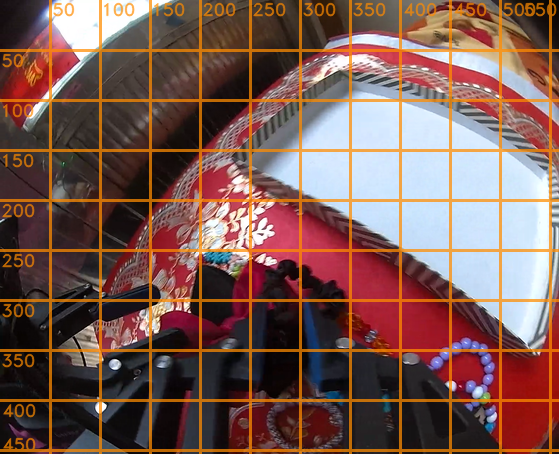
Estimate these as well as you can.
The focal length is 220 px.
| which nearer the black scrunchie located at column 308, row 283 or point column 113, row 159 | the black scrunchie located at column 308, row 283 |
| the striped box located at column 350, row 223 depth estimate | 14.0 centimeters |
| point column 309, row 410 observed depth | 12.5 centimeters |
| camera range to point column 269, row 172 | 22.7 centimeters |
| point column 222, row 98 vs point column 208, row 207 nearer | point column 208, row 207 |
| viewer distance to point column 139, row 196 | 37.5 centimeters |
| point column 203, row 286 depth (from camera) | 15.5 centimeters |
